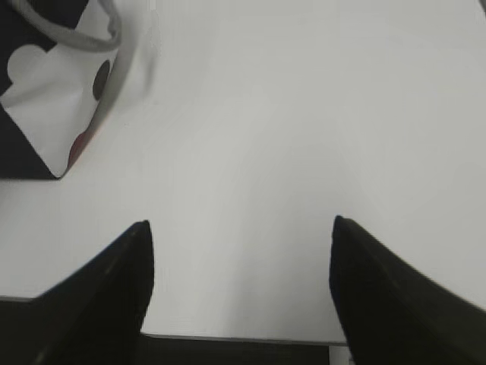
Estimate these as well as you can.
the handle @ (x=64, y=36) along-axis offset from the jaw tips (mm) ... 258
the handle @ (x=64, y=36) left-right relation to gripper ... left
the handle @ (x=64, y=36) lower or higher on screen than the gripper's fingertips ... higher
